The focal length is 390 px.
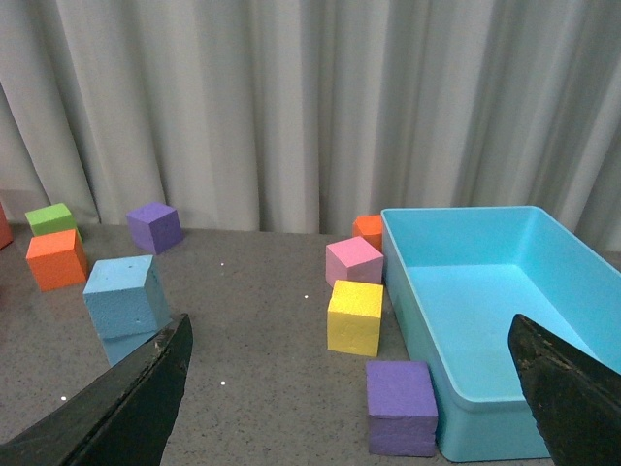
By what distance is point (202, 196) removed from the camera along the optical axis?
703 millimetres

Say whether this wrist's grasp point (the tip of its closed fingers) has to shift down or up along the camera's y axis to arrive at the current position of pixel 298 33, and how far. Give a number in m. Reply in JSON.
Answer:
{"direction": "up", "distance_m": 0.309}

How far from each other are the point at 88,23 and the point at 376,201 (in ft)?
1.676

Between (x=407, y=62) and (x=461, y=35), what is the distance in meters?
0.087

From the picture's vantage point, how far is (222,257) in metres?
0.636

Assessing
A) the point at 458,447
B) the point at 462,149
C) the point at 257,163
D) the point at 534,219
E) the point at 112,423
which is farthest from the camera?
the point at 257,163

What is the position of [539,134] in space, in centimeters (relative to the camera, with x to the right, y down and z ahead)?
(35.5, -16.1, 59.6)

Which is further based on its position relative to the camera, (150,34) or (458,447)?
(150,34)

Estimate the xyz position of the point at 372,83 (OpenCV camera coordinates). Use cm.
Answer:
(9.2, -23.5, 58.4)

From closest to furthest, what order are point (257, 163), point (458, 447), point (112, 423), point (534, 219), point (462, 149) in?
1. point (112, 423)
2. point (458, 447)
3. point (534, 219)
4. point (462, 149)
5. point (257, 163)

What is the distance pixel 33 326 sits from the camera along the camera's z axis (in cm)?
49.7

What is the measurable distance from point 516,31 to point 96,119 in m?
0.656

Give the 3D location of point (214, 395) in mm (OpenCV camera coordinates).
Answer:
(-102, 167, 406)

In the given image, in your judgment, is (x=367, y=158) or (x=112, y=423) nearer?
(x=112, y=423)

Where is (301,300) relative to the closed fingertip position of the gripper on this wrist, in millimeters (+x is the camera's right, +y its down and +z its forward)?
(-22, 65, 440)

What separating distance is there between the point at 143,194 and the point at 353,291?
17.36 inches

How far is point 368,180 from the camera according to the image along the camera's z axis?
2.175 feet

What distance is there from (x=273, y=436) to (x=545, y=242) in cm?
44.4

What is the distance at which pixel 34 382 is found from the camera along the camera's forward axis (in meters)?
0.421

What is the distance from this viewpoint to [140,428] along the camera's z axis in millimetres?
75

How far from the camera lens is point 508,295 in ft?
1.774

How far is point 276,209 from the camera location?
2.371 feet

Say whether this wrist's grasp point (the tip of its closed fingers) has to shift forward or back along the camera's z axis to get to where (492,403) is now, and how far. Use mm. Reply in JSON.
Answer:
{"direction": "forward", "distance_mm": 188}

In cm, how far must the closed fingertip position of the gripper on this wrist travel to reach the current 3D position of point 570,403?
5.2

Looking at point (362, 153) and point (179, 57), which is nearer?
point (179, 57)

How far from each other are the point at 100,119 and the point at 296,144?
1.017ft

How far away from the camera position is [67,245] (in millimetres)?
556
